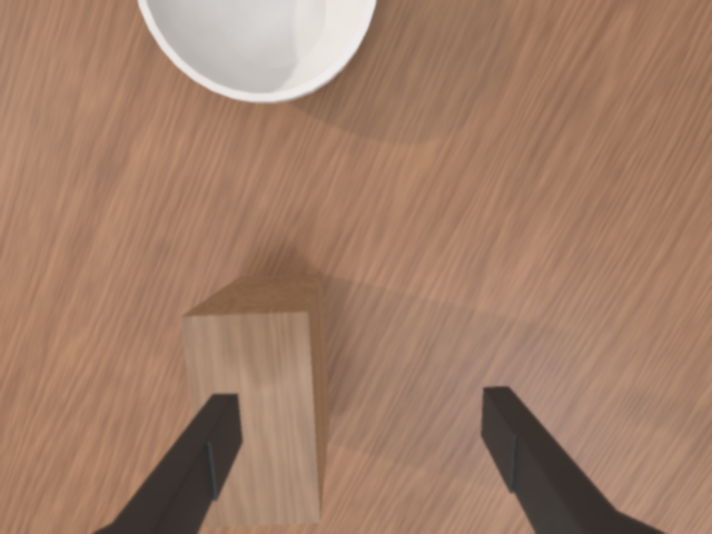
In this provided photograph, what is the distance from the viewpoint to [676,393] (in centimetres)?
20.9

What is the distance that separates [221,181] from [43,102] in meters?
0.090

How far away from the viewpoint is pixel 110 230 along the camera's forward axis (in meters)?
0.190

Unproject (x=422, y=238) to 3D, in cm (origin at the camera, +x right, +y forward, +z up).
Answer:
(3.4, 19.2, 1.5)

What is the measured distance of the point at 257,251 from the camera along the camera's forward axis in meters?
0.193

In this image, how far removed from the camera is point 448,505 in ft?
0.721

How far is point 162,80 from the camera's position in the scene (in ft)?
0.584

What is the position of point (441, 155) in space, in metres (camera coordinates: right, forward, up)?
(0.042, 0.185, 0.055)

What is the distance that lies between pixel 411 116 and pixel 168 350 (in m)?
0.174

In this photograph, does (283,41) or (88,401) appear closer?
(283,41)

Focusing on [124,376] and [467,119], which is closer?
[467,119]

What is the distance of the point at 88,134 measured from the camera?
7.15 inches

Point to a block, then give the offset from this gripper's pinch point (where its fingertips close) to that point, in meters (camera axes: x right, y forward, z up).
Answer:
[273, 389], offset (-0.031, 0.025, -0.001)

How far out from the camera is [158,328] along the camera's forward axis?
199mm

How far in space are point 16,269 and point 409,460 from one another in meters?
0.233

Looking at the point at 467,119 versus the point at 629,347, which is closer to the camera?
the point at 467,119

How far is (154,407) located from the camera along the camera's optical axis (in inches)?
8.13

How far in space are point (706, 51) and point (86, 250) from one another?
319 mm
